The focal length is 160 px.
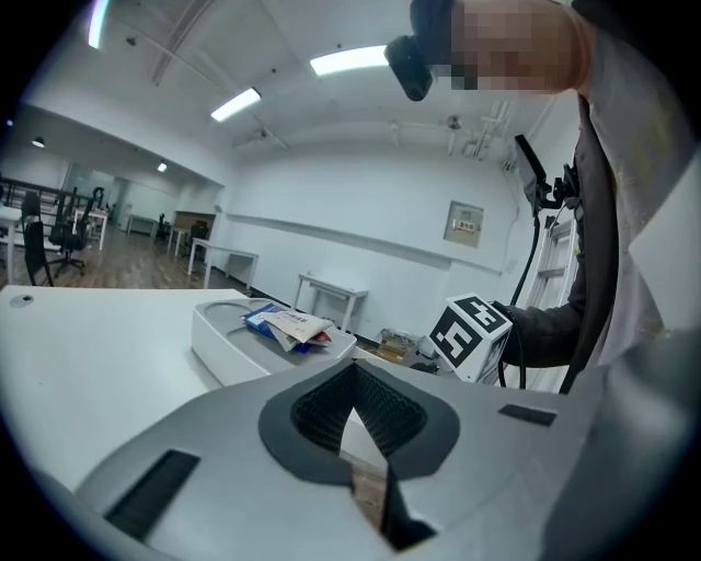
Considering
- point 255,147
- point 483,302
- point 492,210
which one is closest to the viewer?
point 483,302

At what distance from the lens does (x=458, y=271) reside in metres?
1.861

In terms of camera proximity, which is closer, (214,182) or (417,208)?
(417,208)

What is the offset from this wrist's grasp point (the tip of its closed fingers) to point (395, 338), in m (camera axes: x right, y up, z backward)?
(0.495, -0.668, -1.763)

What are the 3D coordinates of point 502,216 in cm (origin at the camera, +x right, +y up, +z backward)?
(193.2, 79.5, -165.6)

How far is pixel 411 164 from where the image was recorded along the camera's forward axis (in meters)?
2.044

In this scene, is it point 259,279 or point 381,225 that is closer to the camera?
point 381,225

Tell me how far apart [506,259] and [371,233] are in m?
1.771

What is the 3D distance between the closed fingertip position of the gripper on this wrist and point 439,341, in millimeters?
108

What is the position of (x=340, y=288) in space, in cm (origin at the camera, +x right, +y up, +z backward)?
(-14.7, -12.3, -179.4)

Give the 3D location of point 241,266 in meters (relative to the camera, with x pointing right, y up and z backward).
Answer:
(-2.351, 0.223, -3.092)

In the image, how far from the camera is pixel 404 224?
206.8cm

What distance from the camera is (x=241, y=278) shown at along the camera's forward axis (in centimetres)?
308.9

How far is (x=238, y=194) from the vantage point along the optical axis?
3.202 meters

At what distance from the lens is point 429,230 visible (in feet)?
6.449

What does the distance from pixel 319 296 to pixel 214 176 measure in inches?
146.43

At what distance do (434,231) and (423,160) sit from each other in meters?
1.100

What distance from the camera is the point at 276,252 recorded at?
2.813 meters

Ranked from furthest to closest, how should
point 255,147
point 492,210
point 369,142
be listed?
point 255,147 > point 369,142 > point 492,210

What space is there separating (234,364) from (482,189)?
2775 millimetres

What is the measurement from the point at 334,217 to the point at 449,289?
6.164 ft

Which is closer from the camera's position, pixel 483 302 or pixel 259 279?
pixel 483 302

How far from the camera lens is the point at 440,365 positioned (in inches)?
7.13

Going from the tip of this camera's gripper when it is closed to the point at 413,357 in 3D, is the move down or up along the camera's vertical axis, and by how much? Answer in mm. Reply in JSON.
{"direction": "down", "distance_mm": 68}

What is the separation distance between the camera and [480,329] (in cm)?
12.7

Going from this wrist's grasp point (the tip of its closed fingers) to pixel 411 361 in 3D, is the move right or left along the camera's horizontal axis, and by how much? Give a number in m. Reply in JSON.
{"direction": "right", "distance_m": 0.079}

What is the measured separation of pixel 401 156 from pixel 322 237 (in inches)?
68.16
